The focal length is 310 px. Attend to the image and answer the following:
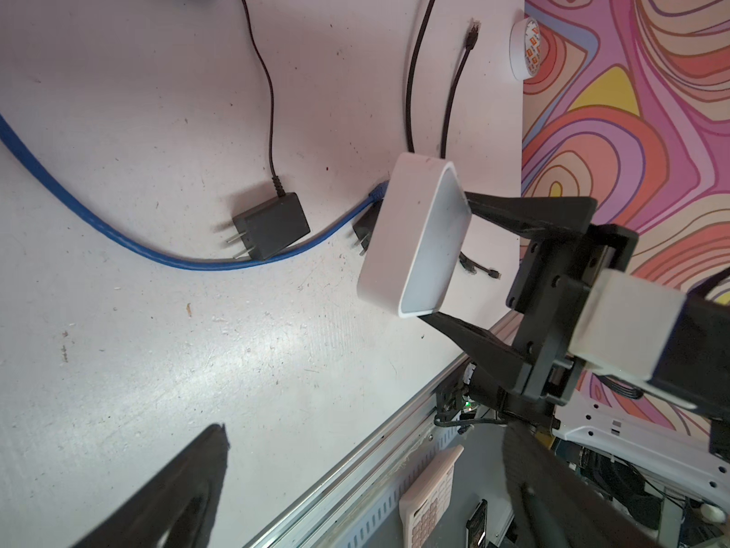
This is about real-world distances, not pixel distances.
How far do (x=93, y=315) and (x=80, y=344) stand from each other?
0.017 meters

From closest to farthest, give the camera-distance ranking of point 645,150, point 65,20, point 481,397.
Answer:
point 65,20 → point 481,397 → point 645,150

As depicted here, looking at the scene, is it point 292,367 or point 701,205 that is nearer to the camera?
point 292,367

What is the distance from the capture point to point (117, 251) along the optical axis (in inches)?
7.62

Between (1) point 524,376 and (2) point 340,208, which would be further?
(2) point 340,208

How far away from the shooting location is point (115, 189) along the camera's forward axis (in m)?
0.189

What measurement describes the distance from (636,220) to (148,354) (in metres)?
0.767

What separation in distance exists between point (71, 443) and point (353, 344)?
23.5 cm

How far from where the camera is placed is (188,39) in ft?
0.676

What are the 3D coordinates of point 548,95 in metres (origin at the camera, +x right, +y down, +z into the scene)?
(0.378, -0.344, 0.627)

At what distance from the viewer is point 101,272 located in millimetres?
190

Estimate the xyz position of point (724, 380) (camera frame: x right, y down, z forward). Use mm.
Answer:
(108, 30, 92)

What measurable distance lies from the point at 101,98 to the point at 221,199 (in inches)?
3.29

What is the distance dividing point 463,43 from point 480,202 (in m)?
0.371

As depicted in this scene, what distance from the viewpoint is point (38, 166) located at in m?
0.159

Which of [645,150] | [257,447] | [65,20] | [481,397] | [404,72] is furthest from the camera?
[645,150]

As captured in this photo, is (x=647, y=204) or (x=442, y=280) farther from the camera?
(x=647, y=204)

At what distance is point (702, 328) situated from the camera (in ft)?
0.312

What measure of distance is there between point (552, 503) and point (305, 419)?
279 mm

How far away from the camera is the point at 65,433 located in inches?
7.39

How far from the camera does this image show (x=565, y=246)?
18.8 cm

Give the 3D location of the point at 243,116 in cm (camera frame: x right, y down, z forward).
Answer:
(-9.5, -11.5, 23.7)

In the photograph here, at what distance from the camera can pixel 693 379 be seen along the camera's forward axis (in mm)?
95
